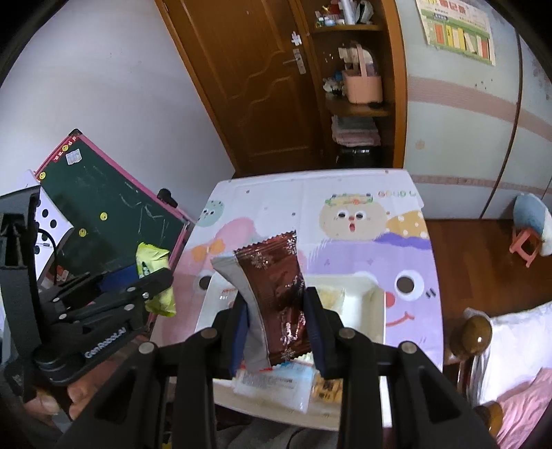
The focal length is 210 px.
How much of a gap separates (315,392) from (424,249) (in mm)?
363

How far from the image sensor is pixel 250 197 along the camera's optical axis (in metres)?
0.637

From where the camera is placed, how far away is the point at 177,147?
1.156m

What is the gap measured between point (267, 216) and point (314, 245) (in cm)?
16.4

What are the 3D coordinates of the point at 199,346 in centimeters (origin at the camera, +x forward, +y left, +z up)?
(6.6, 2.8, -3.9)

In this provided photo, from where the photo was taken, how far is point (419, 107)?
60.6 cm

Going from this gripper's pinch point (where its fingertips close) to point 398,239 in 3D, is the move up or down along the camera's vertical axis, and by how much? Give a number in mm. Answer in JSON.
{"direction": "up", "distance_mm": 34}

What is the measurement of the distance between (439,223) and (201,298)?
140.5 centimetres

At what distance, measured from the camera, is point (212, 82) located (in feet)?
3.917

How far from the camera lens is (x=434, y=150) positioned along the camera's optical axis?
746mm

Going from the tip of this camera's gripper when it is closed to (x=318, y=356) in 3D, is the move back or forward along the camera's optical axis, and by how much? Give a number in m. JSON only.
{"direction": "back", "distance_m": 0.053}

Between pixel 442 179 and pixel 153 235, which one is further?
pixel 442 179

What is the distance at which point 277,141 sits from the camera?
1573 millimetres

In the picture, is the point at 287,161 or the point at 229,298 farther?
the point at 287,161

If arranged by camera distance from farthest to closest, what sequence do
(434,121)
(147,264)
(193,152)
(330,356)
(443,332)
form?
(193,152) → (443,332) → (434,121) → (147,264) → (330,356)

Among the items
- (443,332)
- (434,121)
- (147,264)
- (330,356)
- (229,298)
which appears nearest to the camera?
(330,356)

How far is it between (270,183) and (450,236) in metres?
1.183

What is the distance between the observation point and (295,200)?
574 mm

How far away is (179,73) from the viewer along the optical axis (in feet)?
3.339

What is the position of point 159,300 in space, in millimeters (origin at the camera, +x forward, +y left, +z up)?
(167, 107, -58)

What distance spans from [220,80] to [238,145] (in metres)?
0.603

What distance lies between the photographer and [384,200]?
48.9 centimetres

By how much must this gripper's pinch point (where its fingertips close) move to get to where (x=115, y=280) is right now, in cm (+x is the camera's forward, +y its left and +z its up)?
(2.2, 15.1, -0.3)

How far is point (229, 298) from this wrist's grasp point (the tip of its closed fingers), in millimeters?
294

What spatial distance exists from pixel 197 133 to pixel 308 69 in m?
0.897

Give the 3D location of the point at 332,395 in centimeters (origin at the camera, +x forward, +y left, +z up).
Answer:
(24.7, -8.5, -24.0)

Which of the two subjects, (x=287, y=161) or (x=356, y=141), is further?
(x=287, y=161)
